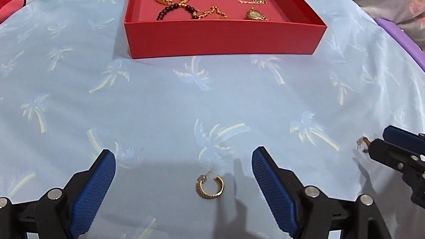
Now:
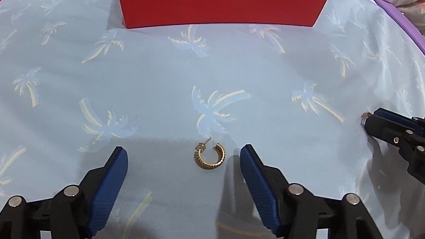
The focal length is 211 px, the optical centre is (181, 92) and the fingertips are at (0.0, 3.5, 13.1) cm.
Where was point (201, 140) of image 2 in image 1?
[203, 172]
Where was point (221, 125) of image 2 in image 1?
[221, 157]
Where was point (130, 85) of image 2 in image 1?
[136, 117]
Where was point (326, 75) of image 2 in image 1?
[323, 103]
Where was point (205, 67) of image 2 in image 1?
[208, 100]
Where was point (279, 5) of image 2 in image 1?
[280, 36]
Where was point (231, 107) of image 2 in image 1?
[232, 140]
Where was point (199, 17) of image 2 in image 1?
[202, 49]
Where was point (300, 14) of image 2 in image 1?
[301, 43]
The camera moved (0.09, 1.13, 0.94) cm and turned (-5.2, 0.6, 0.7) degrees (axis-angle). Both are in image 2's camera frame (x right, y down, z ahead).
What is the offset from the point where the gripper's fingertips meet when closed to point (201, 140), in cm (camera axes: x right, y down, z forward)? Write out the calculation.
In image 1: (203, 172)
Lens distortion: too large to triangulate
Depth ≈ 13.4 cm
Right of the camera = (x - centre x) · depth / focal length = (201 - 181) · 13.4 / 211 = 1.3 cm
Down from the camera = (y - centre y) · depth / focal length = (140 - 92) · 13.4 / 211 = 3.0 cm
From the fingertips = (right, down, depth) - fingertips = (1.3, 3.0, 13.4) - (0.0, 3.5, 13.1) = (1.3, -0.5, 0.3) cm
Would closing now pinch that exact spot? yes
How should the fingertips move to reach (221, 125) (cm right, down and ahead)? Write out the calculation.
In image 1: (221, 157)
Lens distortion: too large to triangulate
Depth ≈ 14.1 cm
Right of the camera = (x - centre x) · depth / focal length = (221 - 181) · 14.1 / 211 = 2.7 cm
Down from the camera = (y - centre y) · depth / focal length = (125 - 92) · 14.1 / 211 = 2.2 cm
From the fingertips = (right, down, depth) - fingertips = (2.7, 2.2, 14.1) - (0.0, 3.5, 13.1) = (2.7, -1.3, 1.0) cm
Would closing now pinch that exact spot? maybe
